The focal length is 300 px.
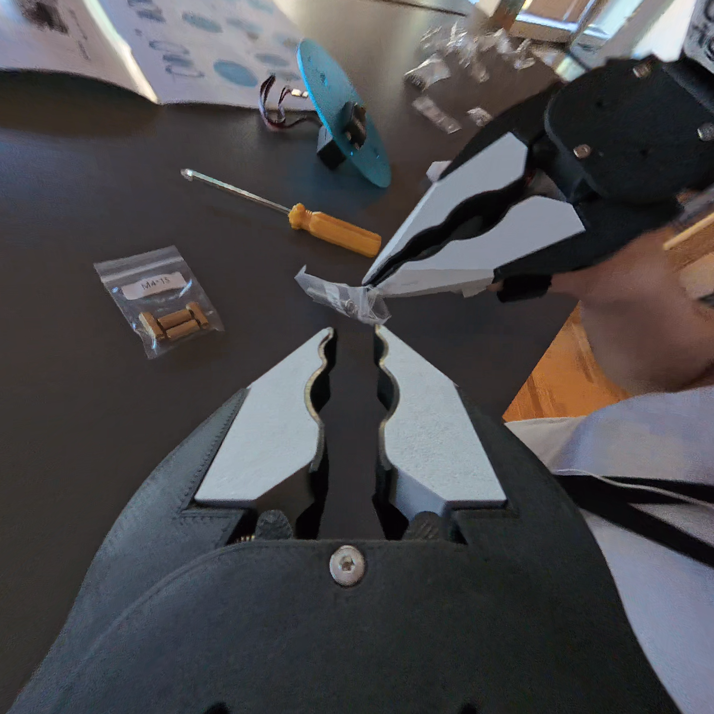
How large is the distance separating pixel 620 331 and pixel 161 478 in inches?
11.27

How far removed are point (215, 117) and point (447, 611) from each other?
338 millimetres

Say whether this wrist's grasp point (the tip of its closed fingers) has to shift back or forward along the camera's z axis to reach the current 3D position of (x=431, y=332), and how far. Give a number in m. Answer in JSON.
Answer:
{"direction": "forward", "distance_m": 0.073}

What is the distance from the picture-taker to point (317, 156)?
0.896ft

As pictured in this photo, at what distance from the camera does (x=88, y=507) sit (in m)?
0.119

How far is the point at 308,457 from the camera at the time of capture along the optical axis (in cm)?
7.3

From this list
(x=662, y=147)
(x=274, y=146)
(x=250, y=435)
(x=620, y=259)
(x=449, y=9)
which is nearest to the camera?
(x=250, y=435)

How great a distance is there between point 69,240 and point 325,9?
0.522 metres

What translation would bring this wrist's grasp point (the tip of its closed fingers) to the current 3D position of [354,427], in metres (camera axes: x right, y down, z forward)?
(-0.001, 0.055, 0.019)

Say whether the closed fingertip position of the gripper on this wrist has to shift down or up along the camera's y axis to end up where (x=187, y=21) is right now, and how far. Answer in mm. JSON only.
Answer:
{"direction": "up", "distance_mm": 315}

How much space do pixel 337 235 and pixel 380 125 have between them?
21.1cm

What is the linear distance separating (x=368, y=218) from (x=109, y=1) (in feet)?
0.976

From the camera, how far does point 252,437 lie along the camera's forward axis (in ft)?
0.257

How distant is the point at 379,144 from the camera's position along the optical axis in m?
0.296

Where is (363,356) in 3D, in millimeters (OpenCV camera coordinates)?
(4, -1, 195)

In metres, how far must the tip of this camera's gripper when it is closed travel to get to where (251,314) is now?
0.070

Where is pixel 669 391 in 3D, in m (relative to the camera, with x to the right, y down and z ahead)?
(0.248, 0.027, 0.238)

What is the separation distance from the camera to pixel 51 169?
0.580 feet

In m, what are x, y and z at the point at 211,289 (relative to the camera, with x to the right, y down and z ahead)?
(-0.087, -0.040, 0.179)

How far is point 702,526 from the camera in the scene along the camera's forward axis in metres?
0.136

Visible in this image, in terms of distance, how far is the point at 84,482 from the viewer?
0.122m

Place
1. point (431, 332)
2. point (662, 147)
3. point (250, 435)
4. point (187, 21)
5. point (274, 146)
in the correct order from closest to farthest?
point (250, 435) → point (662, 147) → point (431, 332) → point (274, 146) → point (187, 21)

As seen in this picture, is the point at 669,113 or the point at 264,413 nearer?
the point at 264,413

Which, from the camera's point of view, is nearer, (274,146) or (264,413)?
(264,413)

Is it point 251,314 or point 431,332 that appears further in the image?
point 431,332

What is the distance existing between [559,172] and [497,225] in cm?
4.2

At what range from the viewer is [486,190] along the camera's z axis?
14.6 cm
